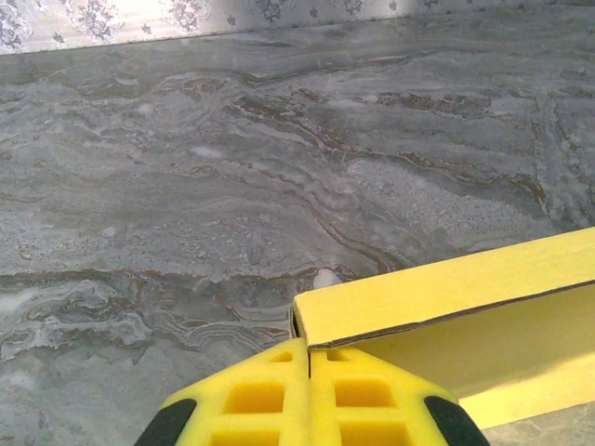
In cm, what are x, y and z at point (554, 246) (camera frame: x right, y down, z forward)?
(7.7, 0.7, 11.0)

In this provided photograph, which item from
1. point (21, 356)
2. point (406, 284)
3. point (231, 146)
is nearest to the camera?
point (406, 284)

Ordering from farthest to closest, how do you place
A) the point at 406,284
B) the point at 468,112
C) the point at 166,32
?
the point at 166,32, the point at 468,112, the point at 406,284

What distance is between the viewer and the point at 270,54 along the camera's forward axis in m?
0.468

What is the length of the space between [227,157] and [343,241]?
0.143 metres

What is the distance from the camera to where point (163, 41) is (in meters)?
0.501

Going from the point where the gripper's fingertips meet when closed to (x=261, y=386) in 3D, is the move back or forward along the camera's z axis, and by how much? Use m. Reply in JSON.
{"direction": "back", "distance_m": 0.022}

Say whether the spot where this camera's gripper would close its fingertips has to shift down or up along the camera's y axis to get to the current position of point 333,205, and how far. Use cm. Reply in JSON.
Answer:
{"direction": "up", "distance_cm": 5.0}

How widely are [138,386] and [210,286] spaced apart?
0.076 m

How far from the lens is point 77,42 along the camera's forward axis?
493 millimetres

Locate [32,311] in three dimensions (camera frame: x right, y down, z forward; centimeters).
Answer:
(-18.7, 6.1, 25.0)

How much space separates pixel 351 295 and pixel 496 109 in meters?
0.370

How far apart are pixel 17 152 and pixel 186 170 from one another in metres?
0.180

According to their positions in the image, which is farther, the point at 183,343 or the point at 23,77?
the point at 23,77

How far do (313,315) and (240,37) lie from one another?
1.649ft

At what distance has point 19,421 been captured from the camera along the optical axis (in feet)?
0.679

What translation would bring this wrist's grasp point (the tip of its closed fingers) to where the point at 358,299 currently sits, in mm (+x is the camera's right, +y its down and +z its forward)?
(14, -15, 4)

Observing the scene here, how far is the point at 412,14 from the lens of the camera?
1.748 ft

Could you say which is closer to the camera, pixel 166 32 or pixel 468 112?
pixel 468 112

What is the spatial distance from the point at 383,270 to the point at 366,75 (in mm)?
269

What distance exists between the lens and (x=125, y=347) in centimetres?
23.2

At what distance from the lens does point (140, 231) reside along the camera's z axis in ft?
0.958

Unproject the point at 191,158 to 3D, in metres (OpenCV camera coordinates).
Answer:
(-0.105, -0.062, 0.346)

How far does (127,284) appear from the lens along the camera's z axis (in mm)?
262

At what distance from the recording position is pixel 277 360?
79 millimetres

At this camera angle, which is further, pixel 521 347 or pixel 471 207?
pixel 471 207

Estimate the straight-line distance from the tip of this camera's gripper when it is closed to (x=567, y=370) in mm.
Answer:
119
